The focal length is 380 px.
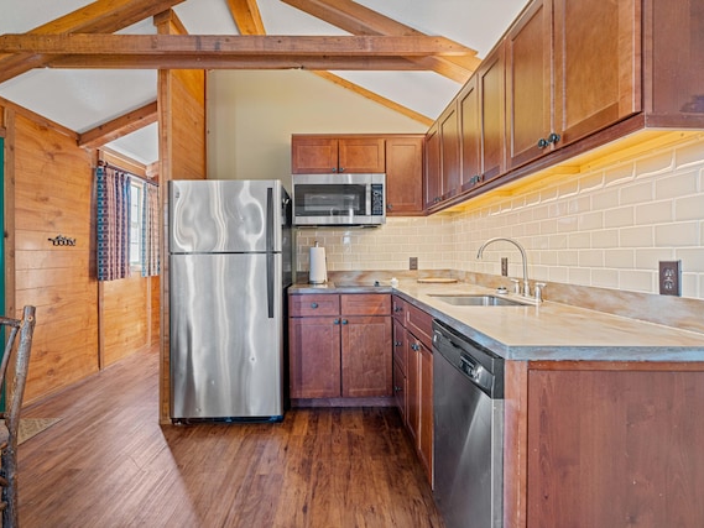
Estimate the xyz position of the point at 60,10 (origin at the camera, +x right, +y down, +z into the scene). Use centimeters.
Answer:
(-179, -155, 229)

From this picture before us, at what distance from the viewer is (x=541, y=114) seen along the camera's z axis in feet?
4.80

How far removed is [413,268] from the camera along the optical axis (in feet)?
11.6

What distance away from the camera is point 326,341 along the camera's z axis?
2.88 meters

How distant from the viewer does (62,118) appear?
10.6 feet

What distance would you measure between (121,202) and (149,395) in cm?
212

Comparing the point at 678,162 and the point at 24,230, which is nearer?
the point at 678,162

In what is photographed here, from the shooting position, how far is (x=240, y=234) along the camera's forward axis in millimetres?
2618

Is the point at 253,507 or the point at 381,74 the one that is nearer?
the point at 253,507

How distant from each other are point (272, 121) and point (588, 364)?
10.9 feet

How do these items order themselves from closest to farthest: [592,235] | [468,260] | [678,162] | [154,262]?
[678,162] → [592,235] → [468,260] → [154,262]

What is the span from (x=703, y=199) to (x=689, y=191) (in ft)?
0.17

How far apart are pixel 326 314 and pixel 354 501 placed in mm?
1314

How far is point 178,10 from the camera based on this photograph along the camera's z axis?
9.45ft

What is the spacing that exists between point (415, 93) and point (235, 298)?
86.2 inches

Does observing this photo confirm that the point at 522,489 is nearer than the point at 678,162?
Yes

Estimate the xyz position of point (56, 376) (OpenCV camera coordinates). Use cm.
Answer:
(-255, 97, 323)

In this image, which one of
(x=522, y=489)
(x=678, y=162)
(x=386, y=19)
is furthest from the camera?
(x=386, y=19)

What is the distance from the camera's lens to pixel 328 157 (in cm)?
317

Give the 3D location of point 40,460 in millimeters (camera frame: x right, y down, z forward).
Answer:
(-1791, 1128, 2152)

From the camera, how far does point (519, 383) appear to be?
1064 mm

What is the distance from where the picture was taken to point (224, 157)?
11.8 ft

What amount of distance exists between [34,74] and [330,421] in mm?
3240
